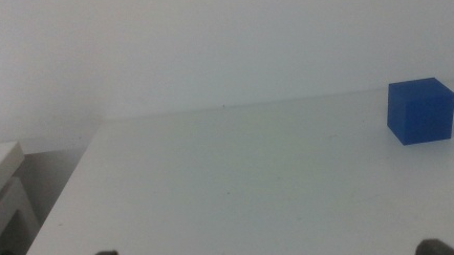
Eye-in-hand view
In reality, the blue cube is 70 mm wide.
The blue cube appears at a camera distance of 481 mm.
